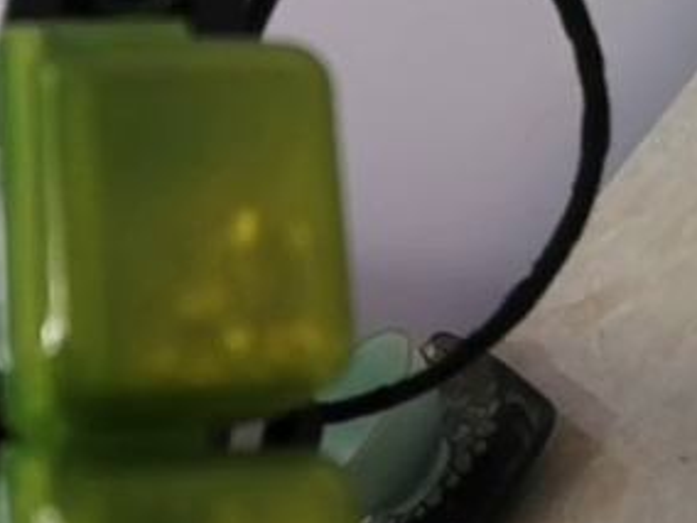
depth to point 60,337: 75 millimeters
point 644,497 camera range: 552 millimeters
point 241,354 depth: 77 millimeters
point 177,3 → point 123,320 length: 111 millimeters
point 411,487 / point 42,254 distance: 611 millimeters
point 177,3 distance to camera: 178 millimeters
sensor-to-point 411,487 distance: 674 millimeters
